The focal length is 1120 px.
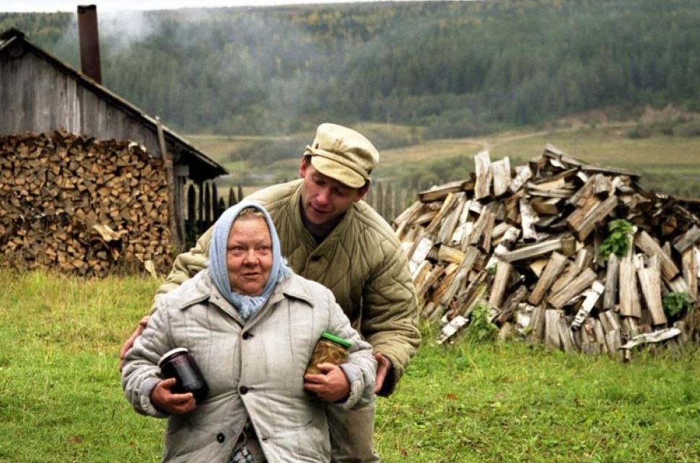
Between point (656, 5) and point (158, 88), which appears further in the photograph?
point (656, 5)

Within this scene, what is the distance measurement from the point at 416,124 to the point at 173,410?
40.8 m

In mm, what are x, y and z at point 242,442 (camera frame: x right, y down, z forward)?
(-356, 696, 3694)

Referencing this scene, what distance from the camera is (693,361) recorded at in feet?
33.7

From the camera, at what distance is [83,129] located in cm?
1563

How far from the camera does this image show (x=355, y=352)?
390 centimetres

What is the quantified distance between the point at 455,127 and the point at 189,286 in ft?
132

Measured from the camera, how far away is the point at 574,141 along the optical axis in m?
42.3

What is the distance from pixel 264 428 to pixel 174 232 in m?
12.3

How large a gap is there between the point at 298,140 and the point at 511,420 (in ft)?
105

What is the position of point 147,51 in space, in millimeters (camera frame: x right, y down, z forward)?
(-7284, -6481, 40327)

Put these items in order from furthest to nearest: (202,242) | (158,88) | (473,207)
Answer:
(158,88)
(473,207)
(202,242)

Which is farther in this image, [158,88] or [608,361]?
[158,88]

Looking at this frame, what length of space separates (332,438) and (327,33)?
4507 cm

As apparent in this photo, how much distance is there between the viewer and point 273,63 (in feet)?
145

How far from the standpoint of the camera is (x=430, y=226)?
12190mm

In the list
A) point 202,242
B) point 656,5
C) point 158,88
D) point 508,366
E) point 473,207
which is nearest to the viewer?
point 202,242

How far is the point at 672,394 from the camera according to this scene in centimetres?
881

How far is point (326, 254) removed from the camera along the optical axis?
4477 mm

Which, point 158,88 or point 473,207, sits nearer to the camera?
point 473,207

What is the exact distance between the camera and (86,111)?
15704 mm

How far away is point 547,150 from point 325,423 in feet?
28.4

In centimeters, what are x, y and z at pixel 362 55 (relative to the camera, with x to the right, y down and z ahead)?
(50, -723, 4584)
